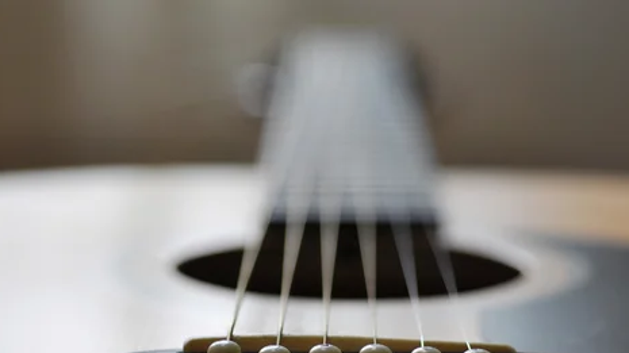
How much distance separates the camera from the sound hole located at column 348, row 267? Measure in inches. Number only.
17.8
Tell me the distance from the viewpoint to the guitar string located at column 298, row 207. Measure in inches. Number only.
18.4
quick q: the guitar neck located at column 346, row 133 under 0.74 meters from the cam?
yep
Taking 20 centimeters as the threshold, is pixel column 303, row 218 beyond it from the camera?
yep
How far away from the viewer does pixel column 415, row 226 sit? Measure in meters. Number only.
0.456
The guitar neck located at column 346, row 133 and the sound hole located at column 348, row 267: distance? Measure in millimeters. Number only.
117
